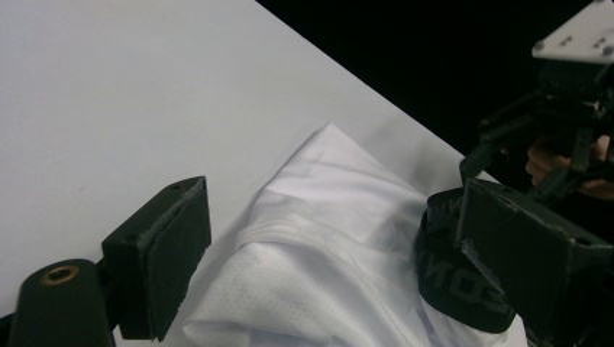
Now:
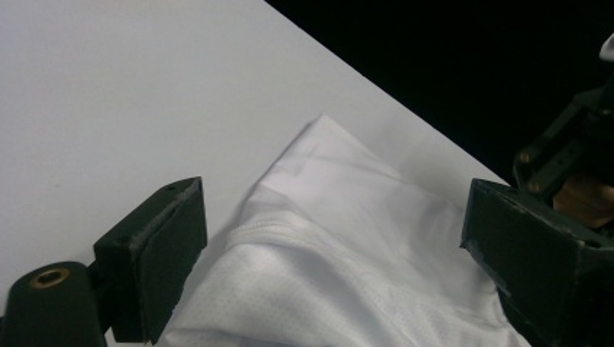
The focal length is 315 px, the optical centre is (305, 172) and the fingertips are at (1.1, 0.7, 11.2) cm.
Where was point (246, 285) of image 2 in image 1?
[256, 281]
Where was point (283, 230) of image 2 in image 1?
[287, 230]
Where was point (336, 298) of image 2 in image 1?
[338, 292]
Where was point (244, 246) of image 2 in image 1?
[252, 245]
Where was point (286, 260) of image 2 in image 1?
[291, 258]
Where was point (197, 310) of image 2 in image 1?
[212, 304]
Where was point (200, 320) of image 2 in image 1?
[214, 313]
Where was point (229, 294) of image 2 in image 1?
[240, 289]
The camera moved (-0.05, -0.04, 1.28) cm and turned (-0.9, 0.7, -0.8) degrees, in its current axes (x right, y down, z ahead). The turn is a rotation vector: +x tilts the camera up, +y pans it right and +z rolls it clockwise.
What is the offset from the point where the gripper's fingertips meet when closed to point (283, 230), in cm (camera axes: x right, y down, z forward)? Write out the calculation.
Match in image 1: (287, 230)
Lens distortion: small
Without the rotation = (287, 230) rotated by (0.9, -0.7, 0.8) degrees = (282, 225)
Parallax in y = 225 - 230 = -5 px, too small to triangulate
Estimated depth: about 14.7 cm
Right of the camera = (x - centre x) * depth / focal length = (283 - 305) * 14.7 / 315 = -1.0 cm
Down from the camera = (y - centre y) * depth / focal length = (230 - 172) * 14.7 / 315 = 2.7 cm
Offset = (right, down, depth) - fingertips = (-1.0, 2.7, 14.7) - (1.1, 0.7, 11.2) = (-2.1, 2.0, 3.5) cm
If I closed now, would that point be between the fingertips? no
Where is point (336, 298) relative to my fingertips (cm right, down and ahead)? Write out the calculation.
Match in image 1: (338, 292)
Lens distortion: small
Without the rotation = (338, 292) rotated by (0.9, -0.7, 0.8) degrees = (332, 287)
Parallax in y = 287 - 298 = -11 px
Pixels from centre = 287 - 172 = 115 px
Depth = (focal length * move down - pixels from centre * move ahead) / parallax = (315 * (-0.04) - 115 * 1.28) / (-11) = (-12.6 - 147.2) / (-11) = -159.8 / (-11) = 14.5 cm
Right of the camera = (x - centre x) * depth / focal length = (336 - 305) * 14.5 / 315 = 1.4 cm
Down from the camera = (y - centre y) * depth / focal length = (298 - 172) * 14.5 / 315 = 5.8 cm
Offset = (right, down, depth) - fingertips = (1.4, 5.8, 14.5) - (1.1, 0.7, 11.2) = (0.3, 5.1, 3.3) cm
If I closed now, would that point be between the fingertips? no
